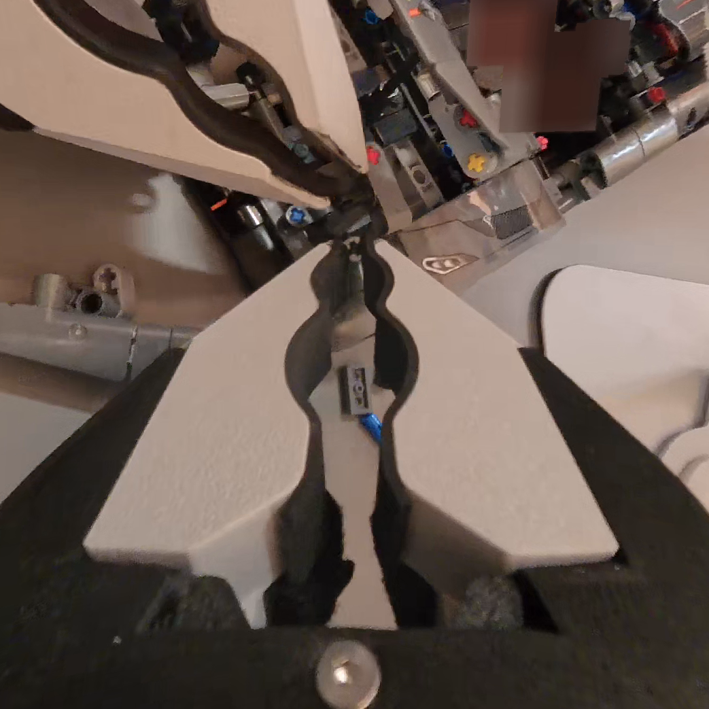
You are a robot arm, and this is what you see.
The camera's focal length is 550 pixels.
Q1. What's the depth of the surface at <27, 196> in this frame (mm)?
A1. roughly 145 mm

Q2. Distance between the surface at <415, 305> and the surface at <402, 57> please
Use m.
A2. roughly 0.080 m

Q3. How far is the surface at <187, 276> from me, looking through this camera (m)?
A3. roughly 0.163 m

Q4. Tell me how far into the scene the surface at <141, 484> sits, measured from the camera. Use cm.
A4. roughly 7.3 cm

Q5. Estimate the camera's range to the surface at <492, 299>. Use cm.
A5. roughly 21.6 cm

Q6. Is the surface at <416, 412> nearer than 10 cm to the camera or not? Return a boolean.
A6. true

